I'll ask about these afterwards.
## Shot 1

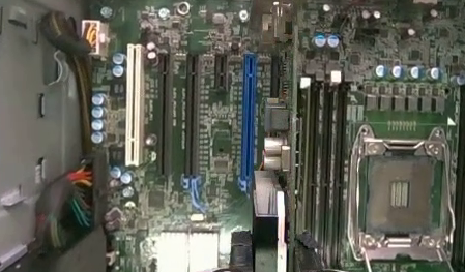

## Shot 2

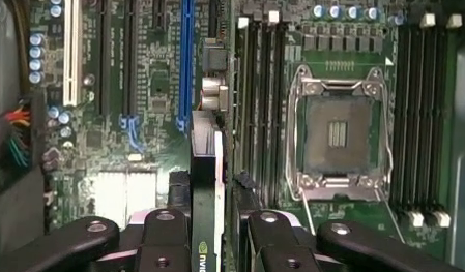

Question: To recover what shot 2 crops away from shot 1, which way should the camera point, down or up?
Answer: up

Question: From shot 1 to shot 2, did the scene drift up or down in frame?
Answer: up

